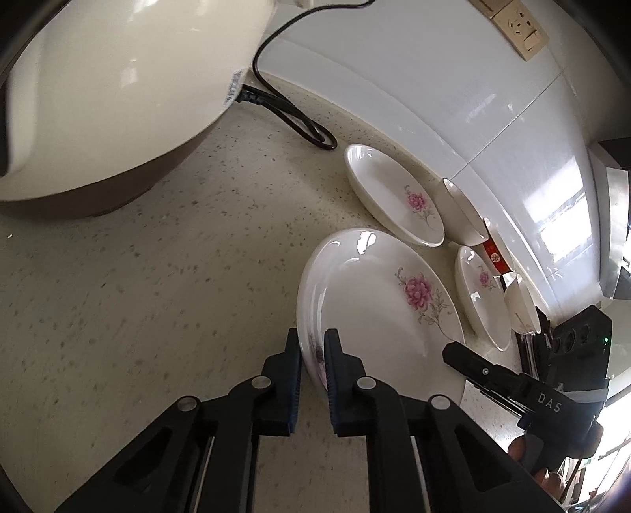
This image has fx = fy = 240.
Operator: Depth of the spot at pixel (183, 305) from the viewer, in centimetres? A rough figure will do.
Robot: 10
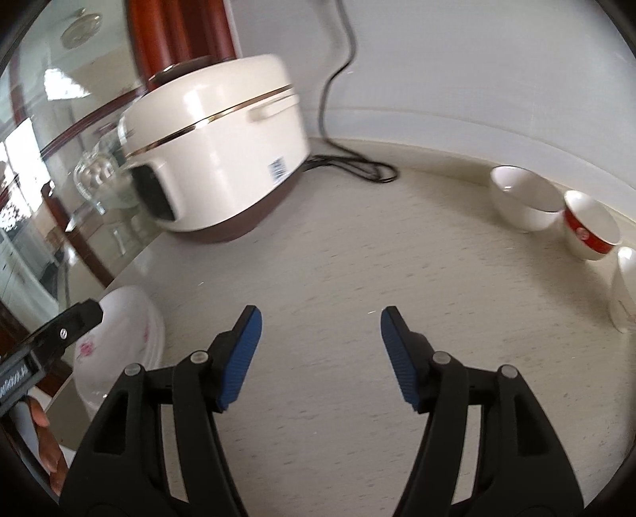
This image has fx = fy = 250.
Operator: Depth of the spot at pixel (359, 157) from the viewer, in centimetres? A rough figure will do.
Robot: 38
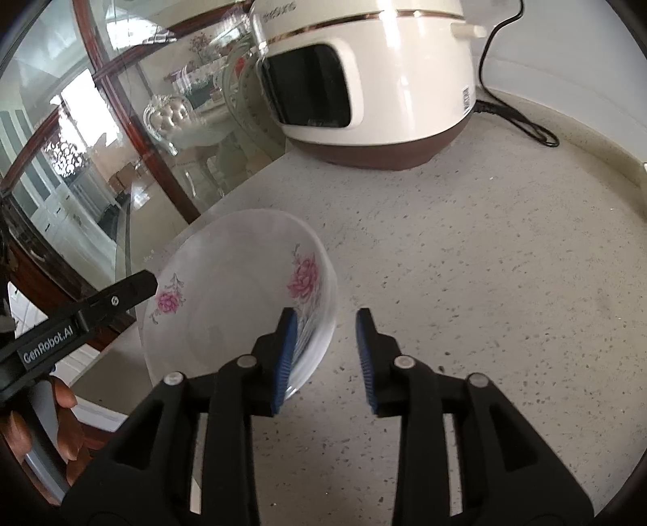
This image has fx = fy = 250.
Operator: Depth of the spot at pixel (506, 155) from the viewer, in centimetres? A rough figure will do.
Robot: 21
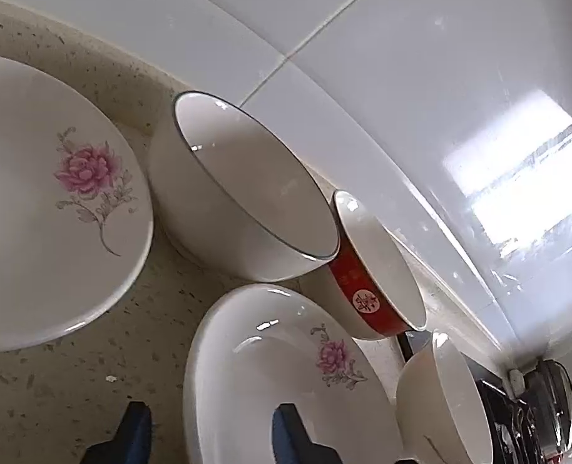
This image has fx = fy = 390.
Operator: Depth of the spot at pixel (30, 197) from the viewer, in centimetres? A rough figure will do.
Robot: 13
